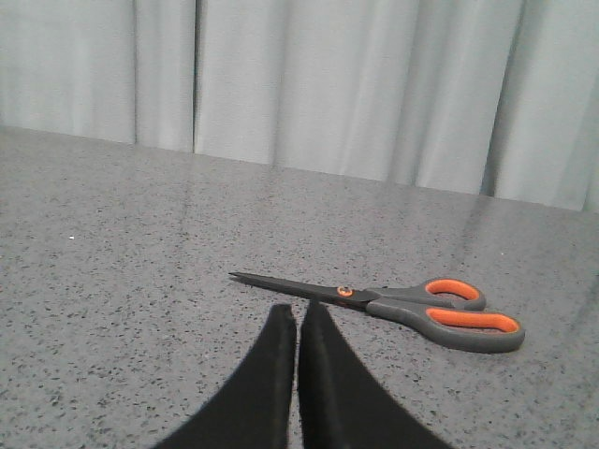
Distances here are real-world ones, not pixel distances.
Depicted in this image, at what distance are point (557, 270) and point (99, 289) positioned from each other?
0.400 metres

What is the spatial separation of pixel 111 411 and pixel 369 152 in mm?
471

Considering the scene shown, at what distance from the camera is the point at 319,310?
108 mm

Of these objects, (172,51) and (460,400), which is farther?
(172,51)

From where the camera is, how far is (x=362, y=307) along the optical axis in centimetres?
31.6

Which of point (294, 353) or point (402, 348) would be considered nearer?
point (294, 353)

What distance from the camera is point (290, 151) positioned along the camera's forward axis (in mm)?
638

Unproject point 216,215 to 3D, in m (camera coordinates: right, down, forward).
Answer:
(-0.077, 0.009, 0.426)

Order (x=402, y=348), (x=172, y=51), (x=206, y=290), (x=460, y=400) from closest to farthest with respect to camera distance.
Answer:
(x=460, y=400)
(x=402, y=348)
(x=206, y=290)
(x=172, y=51)

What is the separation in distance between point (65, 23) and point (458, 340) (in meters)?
0.540

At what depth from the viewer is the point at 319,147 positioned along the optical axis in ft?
2.060

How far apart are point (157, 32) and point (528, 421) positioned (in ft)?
1.742

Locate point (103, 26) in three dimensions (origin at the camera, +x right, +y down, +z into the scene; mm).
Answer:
(-229, -208, 542)

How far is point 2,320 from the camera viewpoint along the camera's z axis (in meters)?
0.247

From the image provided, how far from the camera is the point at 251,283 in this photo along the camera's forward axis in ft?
1.062

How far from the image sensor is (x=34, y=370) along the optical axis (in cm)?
21.9

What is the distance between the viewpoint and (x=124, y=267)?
317 millimetres

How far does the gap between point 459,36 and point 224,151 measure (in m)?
0.325

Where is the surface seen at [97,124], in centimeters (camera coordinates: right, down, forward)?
(-25.4, -10.2, 58.3)

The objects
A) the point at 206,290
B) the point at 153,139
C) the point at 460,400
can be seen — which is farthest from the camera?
the point at 153,139

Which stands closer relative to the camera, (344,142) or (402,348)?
(402,348)

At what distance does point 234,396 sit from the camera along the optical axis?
74mm

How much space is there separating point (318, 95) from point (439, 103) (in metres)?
0.156
